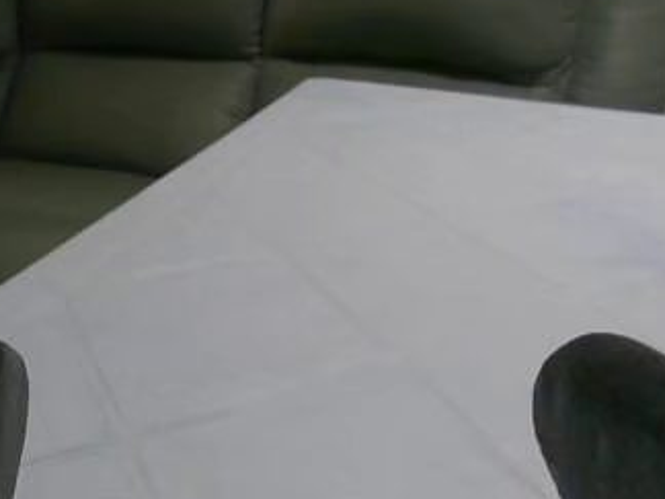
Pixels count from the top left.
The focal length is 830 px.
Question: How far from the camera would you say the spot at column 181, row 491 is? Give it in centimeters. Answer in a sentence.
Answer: The spot at column 181, row 491 lies at roughly 23.7 cm from the camera.

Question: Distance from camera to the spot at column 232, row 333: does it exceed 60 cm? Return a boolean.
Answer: false

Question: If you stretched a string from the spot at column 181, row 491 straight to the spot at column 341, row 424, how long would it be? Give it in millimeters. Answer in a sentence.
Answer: From the spot at column 181, row 491 to the spot at column 341, row 424 it is 67 mm.

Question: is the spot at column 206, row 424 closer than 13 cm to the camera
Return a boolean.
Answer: false

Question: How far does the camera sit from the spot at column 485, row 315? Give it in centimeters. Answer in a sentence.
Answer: Looking through the camera, the spot at column 485, row 315 is about 37.8 cm away.

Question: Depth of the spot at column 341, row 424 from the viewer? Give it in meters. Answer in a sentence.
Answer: Looking through the camera, the spot at column 341, row 424 is about 0.282 m away.

